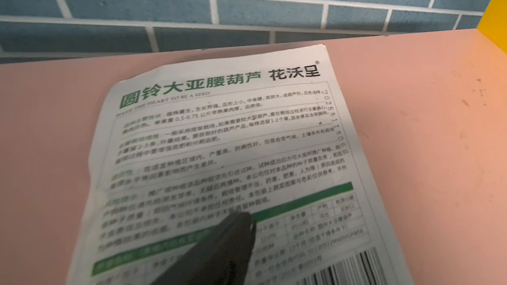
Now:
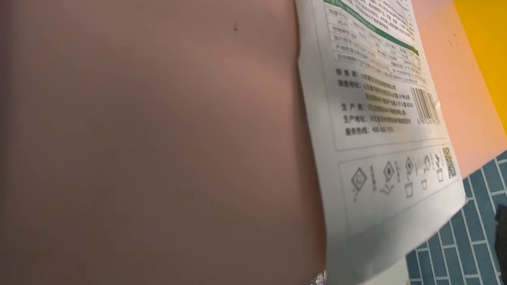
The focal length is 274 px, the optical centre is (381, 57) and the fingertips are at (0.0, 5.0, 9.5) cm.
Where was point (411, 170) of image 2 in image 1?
out of view
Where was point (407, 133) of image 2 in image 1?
out of view
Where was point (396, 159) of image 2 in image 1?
out of view
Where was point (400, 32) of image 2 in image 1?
[301, 183]
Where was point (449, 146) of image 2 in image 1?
out of view
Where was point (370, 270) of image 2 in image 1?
out of view
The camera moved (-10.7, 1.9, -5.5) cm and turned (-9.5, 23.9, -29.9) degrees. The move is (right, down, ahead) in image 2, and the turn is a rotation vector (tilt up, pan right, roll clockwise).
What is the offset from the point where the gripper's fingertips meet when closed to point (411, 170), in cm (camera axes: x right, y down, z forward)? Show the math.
In image 1: out of view, so can't triangulate
Estimated depth ≈ 11.3 cm
Right of the camera ≈ 1.2 cm
Down from the camera ≈ 4.3 cm
From the fingertips = (right, down, depth) - fingertips = (1.2, 4.3, 11.3) - (0.0, 5.0, 9.5) = (1.2, -0.7, 1.8) cm
Between the fingers? no
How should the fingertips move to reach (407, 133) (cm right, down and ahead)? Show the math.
In image 1: out of view, so can't triangulate
Estimated depth ≈ 12.2 cm
Right of the camera ≈ 1.1 cm
Down from the camera ≈ 3.1 cm
From the fingertips = (right, down, depth) - fingertips = (1.1, 3.1, 12.2) - (0.0, 5.0, 9.5) = (1.1, -1.9, 2.7) cm
Between the fingers? no
